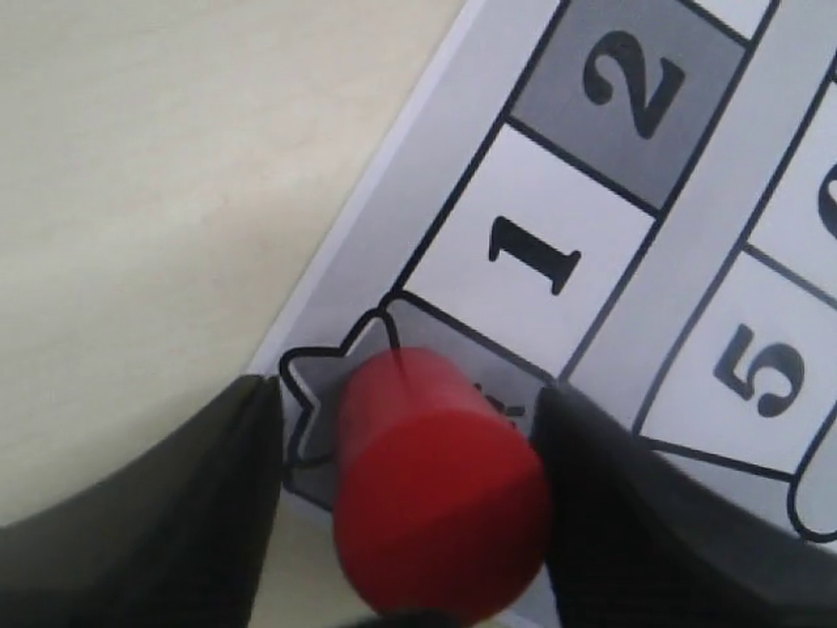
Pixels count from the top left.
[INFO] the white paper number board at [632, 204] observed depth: 15.3 cm.
